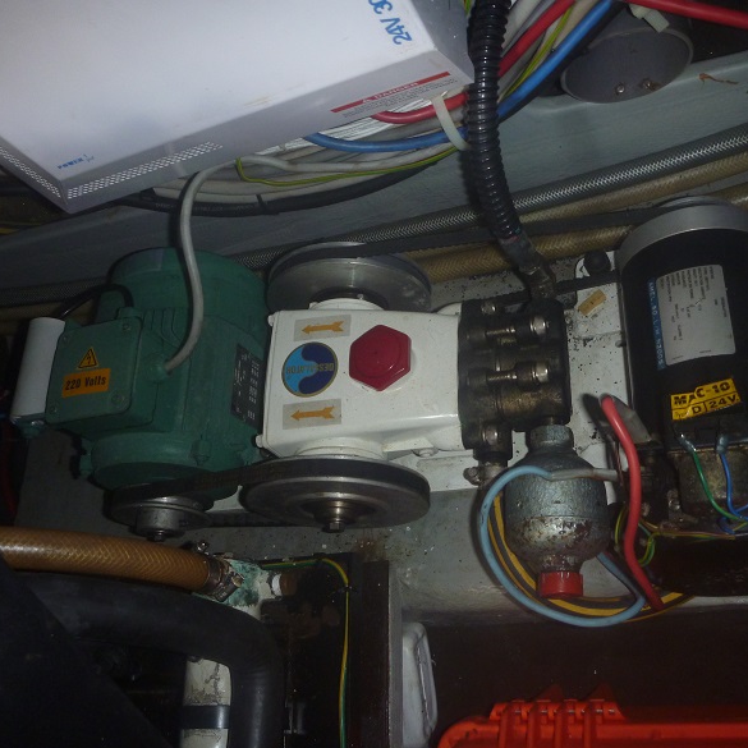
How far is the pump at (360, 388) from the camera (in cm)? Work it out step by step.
Opposite edges: (265, 378), (458, 378)
Physical size ≈ 15.9 cm
Size in pixels = 458 − 265 = 193 px
Focal length ≈ 830 px
Distance = focal length × physical size / size in pixels = 830 × 15.9 / 193 = 68.4 cm
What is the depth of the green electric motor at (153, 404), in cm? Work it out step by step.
Opposite edges: (160, 247), (160, 539)
Physical size ≈ 25.3 cm
Size in pixels = 539 − 247 = 292 px
Distance = focal length × physical size / size in pixels = 830 × 25.3 / 292 = 71.9 cm
